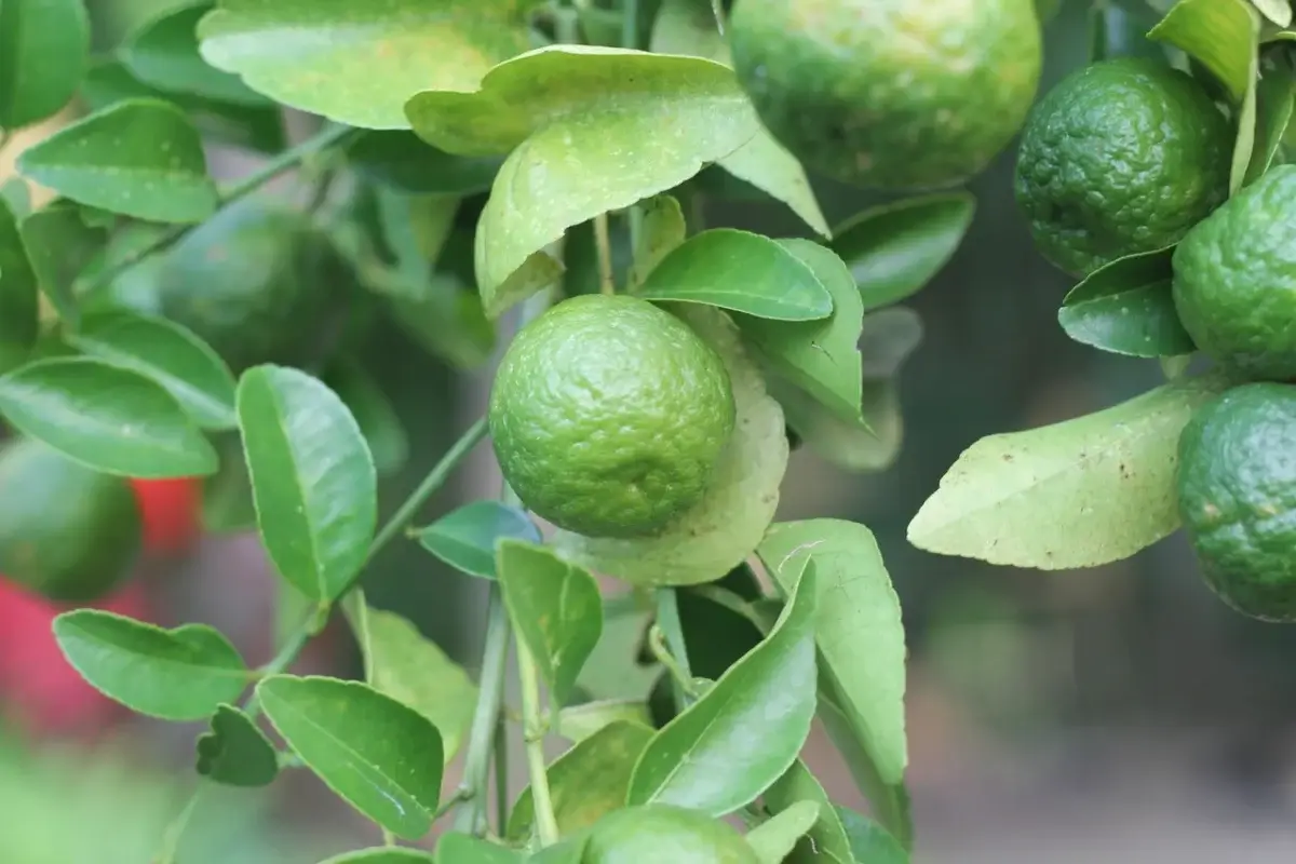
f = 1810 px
> Along the viewing direction, how far away is the green leaf at (589, 129)? Give it in inches. Digits only.
12.9
> Along the viewing direction, how far away is the green lime at (609, 416)? Give it in inches. Digits only.
12.5
> Along the viewing direction, how far away is the fruit stem at (536, 746)? Give it in inches. Digits only.
13.1
> Along the viewing direction, how far away is the spot at pixel (445, 334)? Give it in inches. Digits only.
19.5
> Along the viewing direction, how far away is the spot at pixel (72, 36)? Give it in inches. Digits only.
15.9
> Along the viewing direction, how far away is the spot at pixel (872, 123)? Give it in inches. Digits only.
11.7
> Distance of the fruit stem at (536, 746) relative to the green lime at (609, 416)? Give it in inches. Digits only.
2.5
